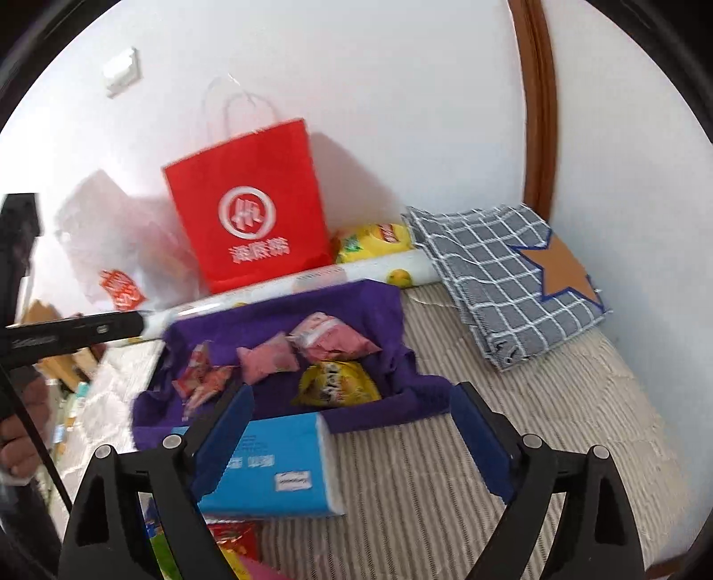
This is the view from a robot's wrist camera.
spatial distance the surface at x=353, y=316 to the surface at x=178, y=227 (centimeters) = 39
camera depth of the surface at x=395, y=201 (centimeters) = 50
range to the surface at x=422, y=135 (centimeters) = 42
